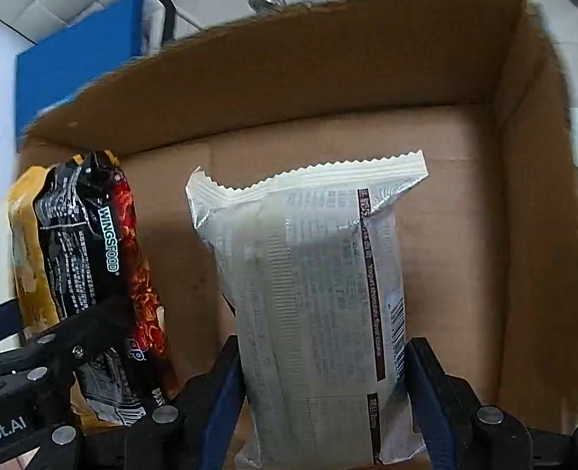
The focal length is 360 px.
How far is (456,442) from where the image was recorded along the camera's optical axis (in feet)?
0.196

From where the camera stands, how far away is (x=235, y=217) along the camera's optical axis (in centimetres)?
9.8

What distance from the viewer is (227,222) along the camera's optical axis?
99 millimetres

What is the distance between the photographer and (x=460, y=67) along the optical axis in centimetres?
14.7

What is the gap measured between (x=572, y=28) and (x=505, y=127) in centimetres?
105.9

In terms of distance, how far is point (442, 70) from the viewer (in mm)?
152

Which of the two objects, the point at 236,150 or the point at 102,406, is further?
the point at 236,150

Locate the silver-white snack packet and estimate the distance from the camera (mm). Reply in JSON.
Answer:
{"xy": [316, 311], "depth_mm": 93}

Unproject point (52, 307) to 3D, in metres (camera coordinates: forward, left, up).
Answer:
(0.137, 0.110, -0.031)

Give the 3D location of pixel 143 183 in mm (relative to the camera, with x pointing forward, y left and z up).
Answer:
(265, 115, 41)

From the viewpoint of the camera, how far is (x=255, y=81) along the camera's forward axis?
0.175 metres

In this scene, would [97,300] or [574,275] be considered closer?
[574,275]

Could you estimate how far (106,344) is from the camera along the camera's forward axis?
4.69 inches

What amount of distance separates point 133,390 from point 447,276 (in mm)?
176

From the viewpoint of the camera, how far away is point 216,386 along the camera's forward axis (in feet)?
0.278

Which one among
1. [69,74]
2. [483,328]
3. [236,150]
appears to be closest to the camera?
[483,328]

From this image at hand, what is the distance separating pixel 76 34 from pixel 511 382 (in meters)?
0.965

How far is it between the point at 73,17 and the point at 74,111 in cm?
80.5
